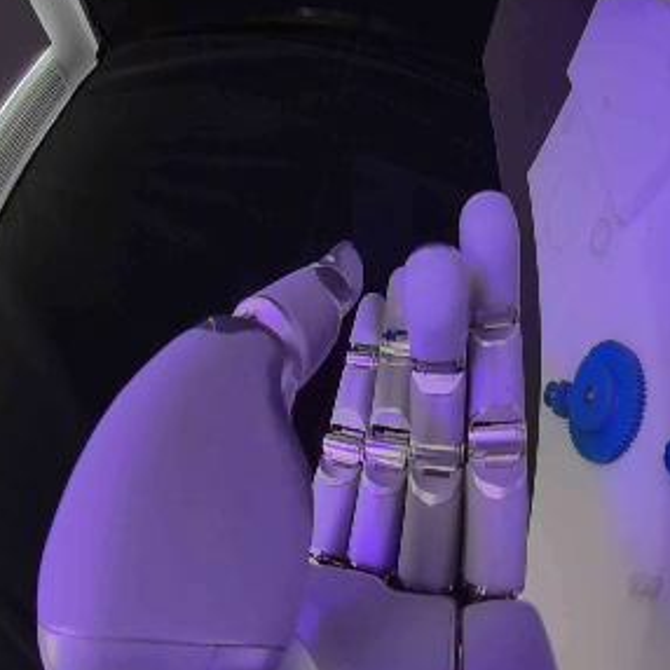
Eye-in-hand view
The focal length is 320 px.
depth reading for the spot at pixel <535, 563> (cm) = 20.8
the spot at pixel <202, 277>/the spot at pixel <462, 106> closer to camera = spot at pixel <202, 277>
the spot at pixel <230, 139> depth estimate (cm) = 85.6
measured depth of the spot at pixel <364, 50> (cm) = 97.7
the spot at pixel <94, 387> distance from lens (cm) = 65.2
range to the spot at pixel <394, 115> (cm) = 87.7
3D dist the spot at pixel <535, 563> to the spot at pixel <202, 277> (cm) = 75.5
